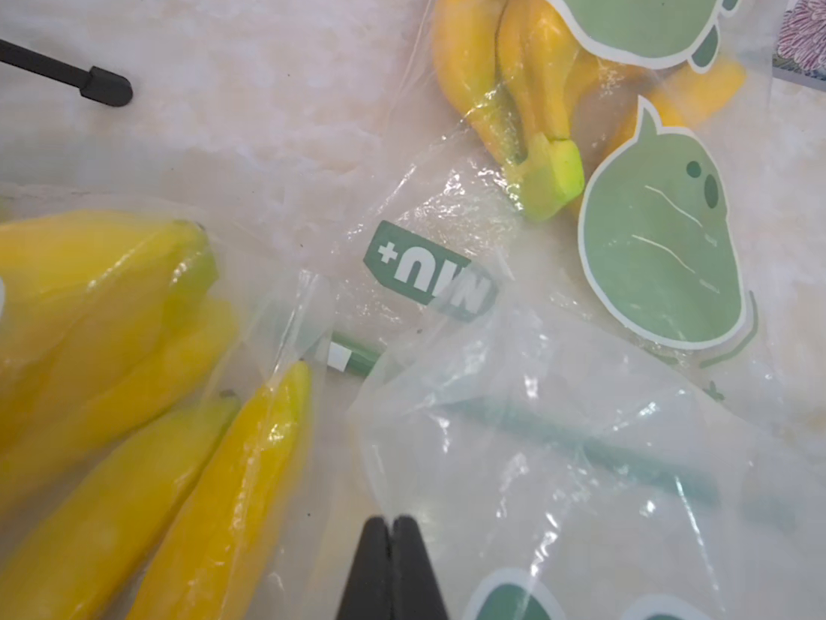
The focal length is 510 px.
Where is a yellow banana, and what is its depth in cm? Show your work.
Pixel: (201, 603)
Edge pixels: (167, 532), (258, 581)
Size in pixels = sqrt((258 - 167)^2 + (581 - 532)^2) = 103 px
True size: about 3.0 cm
Depth = focal length * true size / size in pixels = 510 * 3.0 / 103 = 14.9 cm
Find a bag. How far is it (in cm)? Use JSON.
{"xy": [581, 103], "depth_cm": 24.2}
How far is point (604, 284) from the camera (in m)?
0.247
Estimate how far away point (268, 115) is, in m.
0.275
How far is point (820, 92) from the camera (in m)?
0.370
